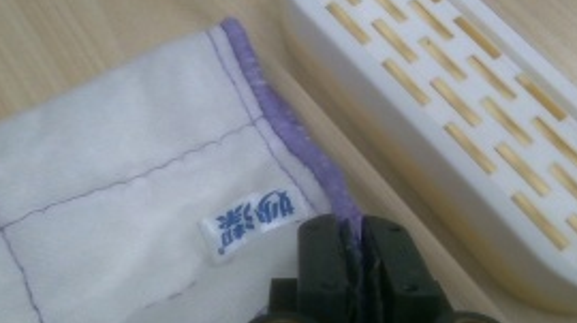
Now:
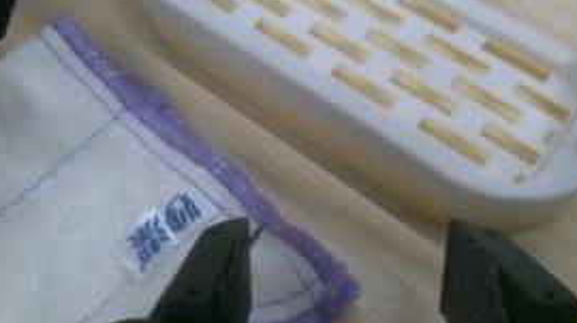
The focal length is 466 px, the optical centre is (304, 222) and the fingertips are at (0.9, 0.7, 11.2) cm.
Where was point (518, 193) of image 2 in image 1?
out of view
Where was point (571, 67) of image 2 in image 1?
out of view
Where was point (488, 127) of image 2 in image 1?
[573, 216]
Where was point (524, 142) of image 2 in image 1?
out of view
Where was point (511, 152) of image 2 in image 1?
out of view
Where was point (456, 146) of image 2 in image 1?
[541, 225]
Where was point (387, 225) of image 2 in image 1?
[458, 278]
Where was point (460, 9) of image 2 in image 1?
[571, 101]
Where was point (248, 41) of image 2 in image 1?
[377, 77]
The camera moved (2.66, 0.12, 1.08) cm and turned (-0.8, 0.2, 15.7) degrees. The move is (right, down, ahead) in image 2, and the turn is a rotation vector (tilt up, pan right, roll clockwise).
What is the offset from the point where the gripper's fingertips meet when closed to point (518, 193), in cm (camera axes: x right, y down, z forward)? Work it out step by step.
In image 1: out of view, so can't triangulate
Estimated depth ≈ 11.3 cm
Right of the camera = (x - centre x) * depth / focal length = (518 - 304) * 11.3 / 466 = 5.2 cm
Down from the camera = (y - centre y) * depth / focal length = (193 - 222) * 11.3 / 466 = -0.7 cm
From the fingertips = (right, down, depth) - fingertips = (5.2, -0.7, 11.3) - (0.9, 0.7, 11.2) = (4.3, -1.4, 0.1) cm
Would the fingertips close on that exact spot? maybe
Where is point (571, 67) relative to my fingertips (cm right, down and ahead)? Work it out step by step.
In image 1: out of view, so can't triangulate
Estimated depth ≈ 13.7 cm
Right of the camera = (x - centre x) * depth / focal length = (571 - 304) * 13.7 / 466 = 7.8 cm
Down from the camera = (y - centre y) * depth / focal length = (67 - 222) * 13.7 / 466 = -4.6 cm
From the fingertips = (right, down, depth) - fingertips = (7.8, -4.6, 13.7) - (0.9, 0.7, 11.2) = (6.9, -5.3, 2.5) cm
Would the fingertips close on that exact spot? no
